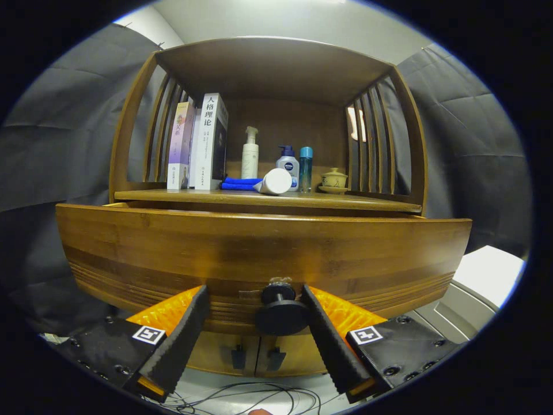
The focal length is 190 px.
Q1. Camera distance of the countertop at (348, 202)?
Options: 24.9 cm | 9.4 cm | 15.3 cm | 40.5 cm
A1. 24.9 cm

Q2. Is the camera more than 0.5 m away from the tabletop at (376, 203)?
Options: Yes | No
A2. No

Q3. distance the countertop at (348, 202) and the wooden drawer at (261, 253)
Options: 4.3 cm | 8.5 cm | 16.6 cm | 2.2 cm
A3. 16.6 cm

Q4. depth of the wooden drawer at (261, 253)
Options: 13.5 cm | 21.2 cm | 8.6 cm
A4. 13.5 cm

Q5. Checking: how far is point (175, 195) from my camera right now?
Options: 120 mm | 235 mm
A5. 235 mm

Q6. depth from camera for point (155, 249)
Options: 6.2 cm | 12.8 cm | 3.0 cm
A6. 12.8 cm

